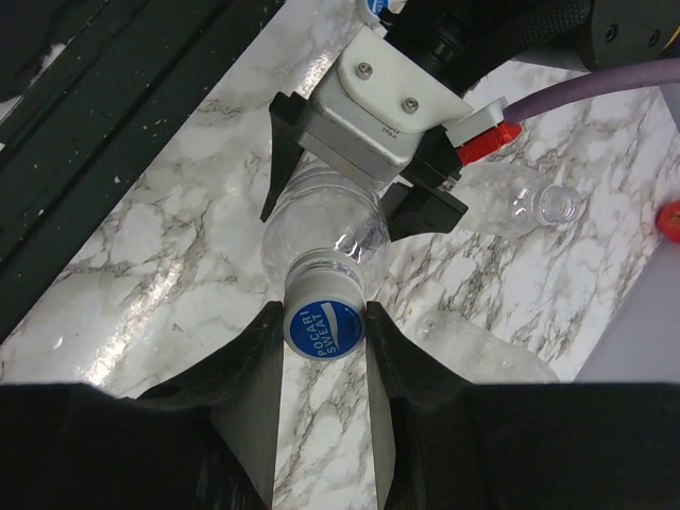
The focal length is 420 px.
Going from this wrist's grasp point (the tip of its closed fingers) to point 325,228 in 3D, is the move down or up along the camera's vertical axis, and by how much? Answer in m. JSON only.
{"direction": "up", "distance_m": 0.032}

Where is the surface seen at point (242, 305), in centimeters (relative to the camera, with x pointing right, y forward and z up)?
(-10.3, 42.8, -4.9)

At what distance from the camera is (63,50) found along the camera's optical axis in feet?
1.065

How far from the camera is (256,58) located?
389mm

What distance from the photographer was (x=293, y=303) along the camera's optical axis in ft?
0.444

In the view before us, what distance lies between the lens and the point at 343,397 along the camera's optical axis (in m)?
0.504

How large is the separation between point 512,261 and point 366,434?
58.8cm

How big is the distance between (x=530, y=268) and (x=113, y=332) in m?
0.535

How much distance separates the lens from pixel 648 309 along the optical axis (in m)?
0.692

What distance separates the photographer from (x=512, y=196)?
32.5 centimetres

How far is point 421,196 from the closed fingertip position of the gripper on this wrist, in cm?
9.6

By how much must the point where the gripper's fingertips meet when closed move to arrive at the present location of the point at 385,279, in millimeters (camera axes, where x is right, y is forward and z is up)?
(56, 349, -7)

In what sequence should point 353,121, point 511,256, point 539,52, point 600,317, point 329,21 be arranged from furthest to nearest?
point 600,317 → point 511,256 → point 329,21 → point 539,52 → point 353,121

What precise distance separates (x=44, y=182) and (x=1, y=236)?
54 mm

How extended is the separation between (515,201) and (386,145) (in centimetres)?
21.5

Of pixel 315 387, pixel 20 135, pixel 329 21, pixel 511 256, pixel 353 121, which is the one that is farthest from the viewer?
pixel 511 256

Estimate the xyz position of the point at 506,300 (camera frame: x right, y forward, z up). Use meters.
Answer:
(0.233, 0.594, -0.061)

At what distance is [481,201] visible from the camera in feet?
1.131

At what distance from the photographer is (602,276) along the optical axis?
68.3 centimetres

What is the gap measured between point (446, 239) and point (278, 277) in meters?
0.380

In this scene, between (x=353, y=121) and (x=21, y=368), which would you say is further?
(x=21, y=368)

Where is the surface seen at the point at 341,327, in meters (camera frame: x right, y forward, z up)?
(0.000, 0.139, -0.023)

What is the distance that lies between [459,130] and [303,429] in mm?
433

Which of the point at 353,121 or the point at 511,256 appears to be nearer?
the point at 353,121

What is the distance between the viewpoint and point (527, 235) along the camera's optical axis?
588 mm

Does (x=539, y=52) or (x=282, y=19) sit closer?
(x=539, y=52)

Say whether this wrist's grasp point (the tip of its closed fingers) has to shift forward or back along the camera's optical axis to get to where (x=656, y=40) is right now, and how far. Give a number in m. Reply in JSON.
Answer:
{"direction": "forward", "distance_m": 0.019}
